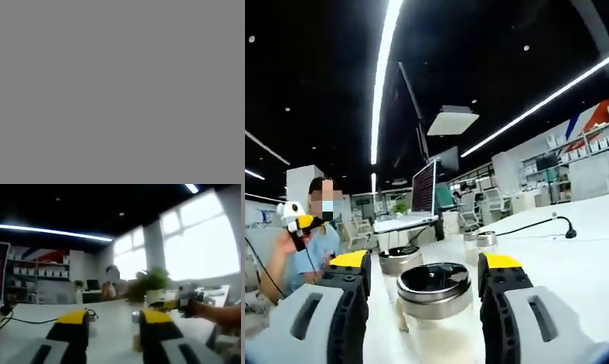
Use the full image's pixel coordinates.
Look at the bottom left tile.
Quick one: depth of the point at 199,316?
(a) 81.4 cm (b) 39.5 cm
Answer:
(b) 39.5 cm
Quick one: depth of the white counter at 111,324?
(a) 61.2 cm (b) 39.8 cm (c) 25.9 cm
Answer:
(a) 61.2 cm
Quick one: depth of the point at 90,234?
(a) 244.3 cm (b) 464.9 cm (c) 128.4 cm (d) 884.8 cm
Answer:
(b) 464.9 cm
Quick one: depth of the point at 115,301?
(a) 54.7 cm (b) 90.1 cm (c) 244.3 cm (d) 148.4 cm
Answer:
(d) 148.4 cm
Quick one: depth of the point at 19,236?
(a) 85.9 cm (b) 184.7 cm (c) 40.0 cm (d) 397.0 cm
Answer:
(d) 397.0 cm
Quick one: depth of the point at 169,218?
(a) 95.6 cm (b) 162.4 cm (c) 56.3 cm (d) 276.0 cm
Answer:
(d) 276.0 cm
